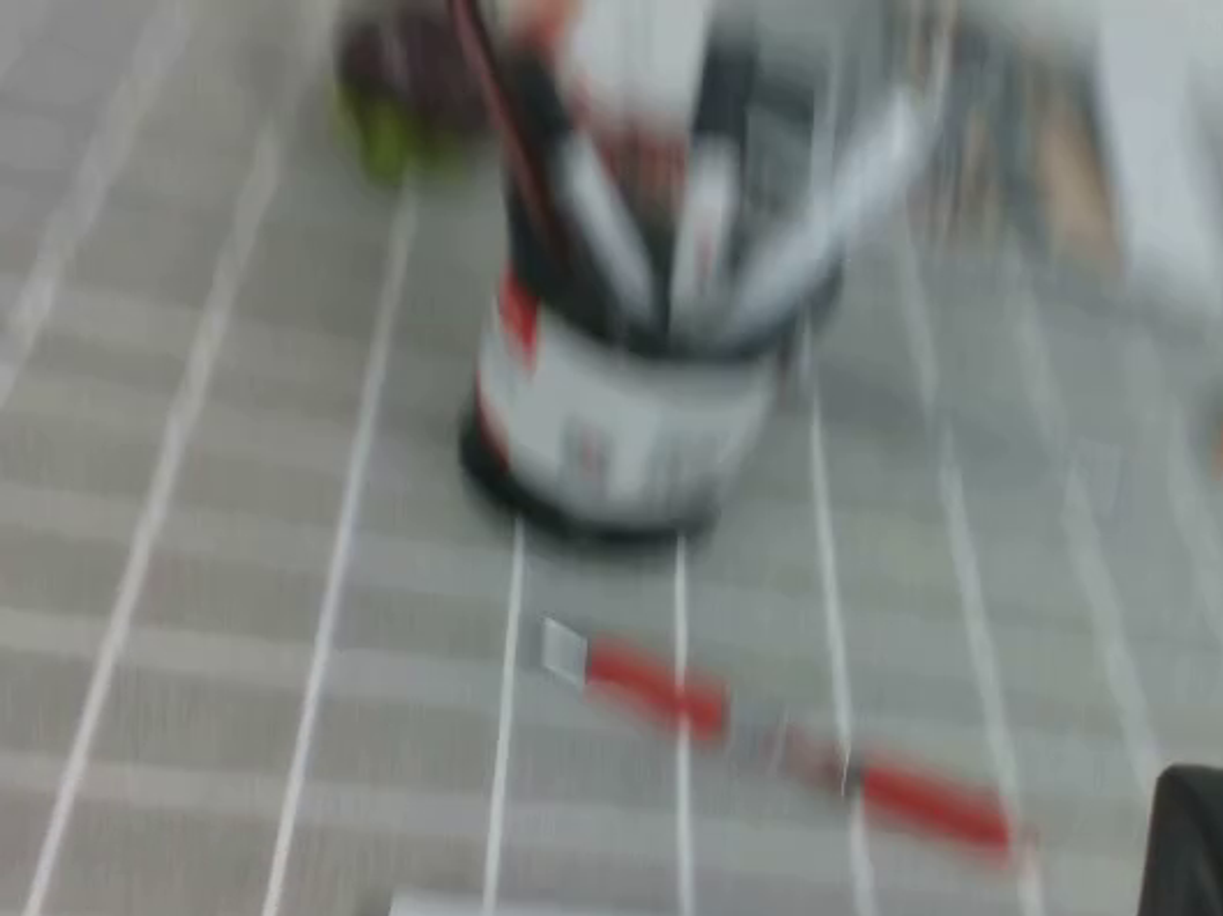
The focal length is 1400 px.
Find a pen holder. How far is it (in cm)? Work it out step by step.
Location: (613, 429)
Edges: (479, 358), (764, 419)
Apparent span = sqrt((764 - 479)^2 + (419 - 358)^2) = 291 px
Physical span: about 8.1 cm
Distance from the camera = focal length * physical span / apparent span = 1400 * 8.1 / 291 = 39.0 cm
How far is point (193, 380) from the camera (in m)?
0.409
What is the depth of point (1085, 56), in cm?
70.6
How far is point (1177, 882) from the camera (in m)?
0.109
